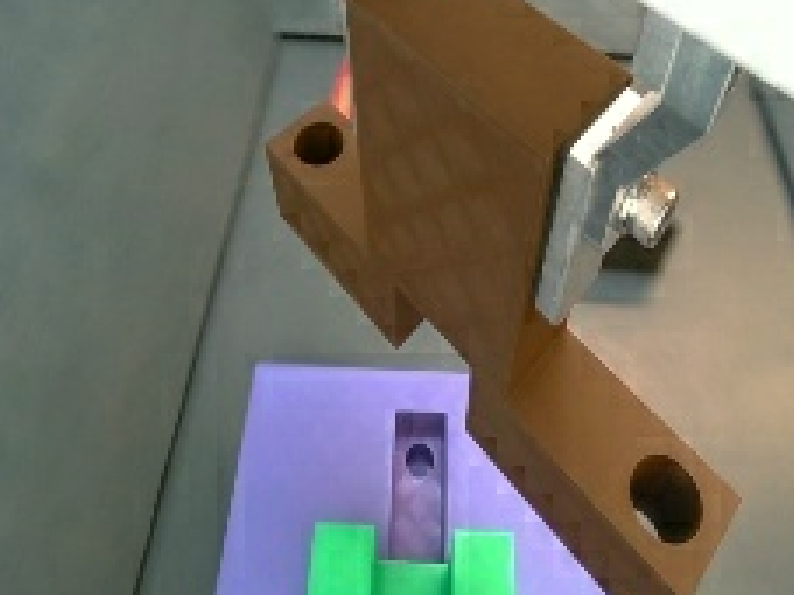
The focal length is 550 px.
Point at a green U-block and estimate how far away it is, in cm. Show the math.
Position in the image: (355, 593)
Edges: (308, 583), (511, 594)
Size in pixels = √((511 − 308)² + (594 − 583)²) = 203 px
Physical size ≈ 9.9 cm
Depth = focal length × physical size ÷ size in pixels = 550 × 9.9 ÷ 203 = 26.8 cm
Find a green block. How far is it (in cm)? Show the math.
Position in the image: (344, 558)
Edges: (309, 579), (372, 582)
Size in pixels = √((372 − 309)² + (582 − 579)²) = 63 px
Physical size ≈ 3.1 cm
Depth = focal length × physical size ÷ size in pixels = 550 × 3.1 ÷ 63 = 27.1 cm
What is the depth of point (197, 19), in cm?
52.4
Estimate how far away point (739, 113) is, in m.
0.586
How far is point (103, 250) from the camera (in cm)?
39.7
